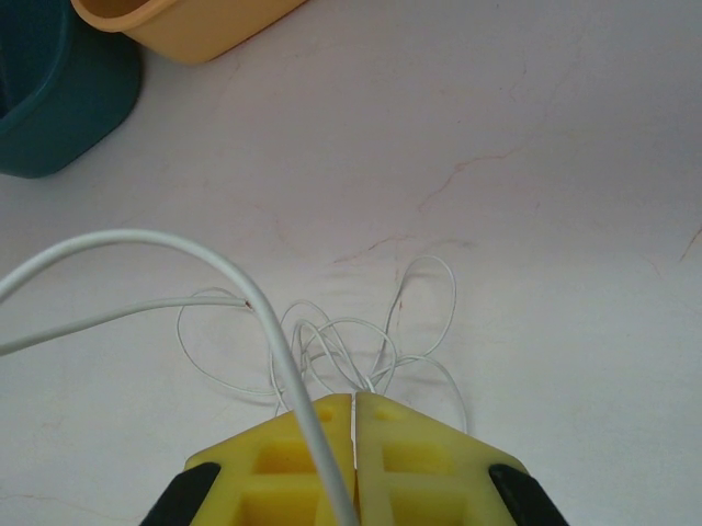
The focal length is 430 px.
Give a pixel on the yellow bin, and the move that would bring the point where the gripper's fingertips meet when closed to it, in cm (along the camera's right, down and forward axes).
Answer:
[185, 27], offset (-9.4, -16.8, 14.9)

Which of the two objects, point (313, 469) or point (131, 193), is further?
point (131, 193)

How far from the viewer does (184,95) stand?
11.58 inches

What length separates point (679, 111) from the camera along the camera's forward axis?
0.184 meters

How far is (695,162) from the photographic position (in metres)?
0.179

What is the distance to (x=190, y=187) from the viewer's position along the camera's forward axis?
0.928ft

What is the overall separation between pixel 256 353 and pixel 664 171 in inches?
8.68

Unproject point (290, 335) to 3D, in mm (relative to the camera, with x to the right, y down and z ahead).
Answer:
(-33, 41, 242)

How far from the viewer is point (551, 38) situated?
0.207 m

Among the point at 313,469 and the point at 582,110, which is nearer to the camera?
the point at 313,469

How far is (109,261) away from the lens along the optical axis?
0.304 metres

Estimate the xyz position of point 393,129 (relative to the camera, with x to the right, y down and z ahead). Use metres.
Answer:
(0.024, -0.072, 0.233)

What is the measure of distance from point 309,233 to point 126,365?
15.8cm

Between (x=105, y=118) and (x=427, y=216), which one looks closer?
(x=427, y=216)

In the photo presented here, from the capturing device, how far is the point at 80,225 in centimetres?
32.0

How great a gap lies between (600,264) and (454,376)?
0.271 ft

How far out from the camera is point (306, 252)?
245 mm

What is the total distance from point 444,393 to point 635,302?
92mm
